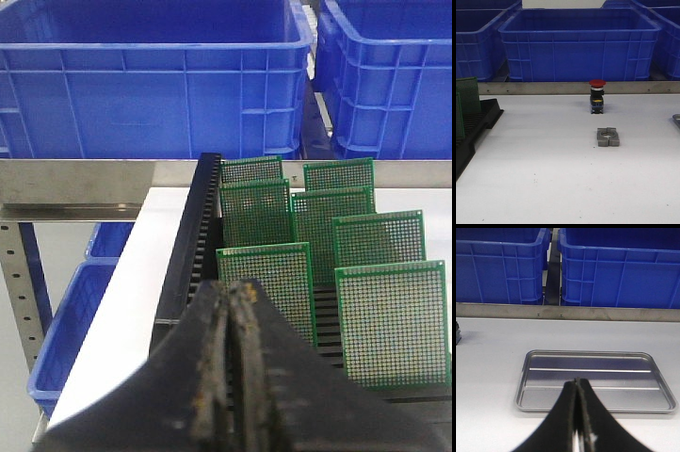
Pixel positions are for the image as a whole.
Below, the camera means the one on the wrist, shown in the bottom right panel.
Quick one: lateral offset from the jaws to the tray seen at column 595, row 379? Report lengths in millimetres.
Approximately 34 mm right.
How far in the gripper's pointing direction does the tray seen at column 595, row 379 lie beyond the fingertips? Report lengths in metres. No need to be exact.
Approx. 0.24 m.
